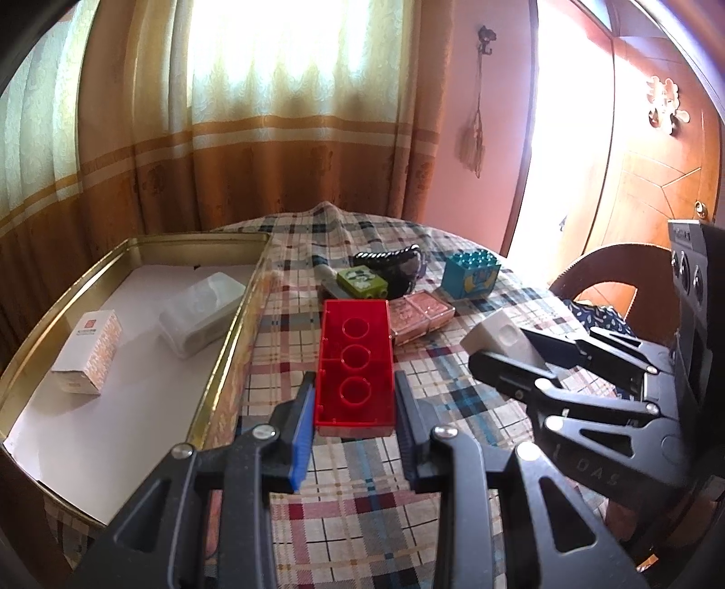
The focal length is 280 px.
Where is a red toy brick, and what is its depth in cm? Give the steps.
Location: (356, 389)
Endpoints: (318, 368), (392, 368)
Apparent size = 392 - 318 = 74 px
True size ≈ 3.0 cm
Distance from the camera = focal length · true size / apparent size = 280 · 3.0 / 74 = 11.4 cm
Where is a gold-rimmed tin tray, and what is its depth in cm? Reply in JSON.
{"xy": [182, 252], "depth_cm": 27.3}
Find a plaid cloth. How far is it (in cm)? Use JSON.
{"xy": [353, 526], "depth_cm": 10.8}
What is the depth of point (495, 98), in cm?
64.3
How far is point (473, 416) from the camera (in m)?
0.165
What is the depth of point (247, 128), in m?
0.515
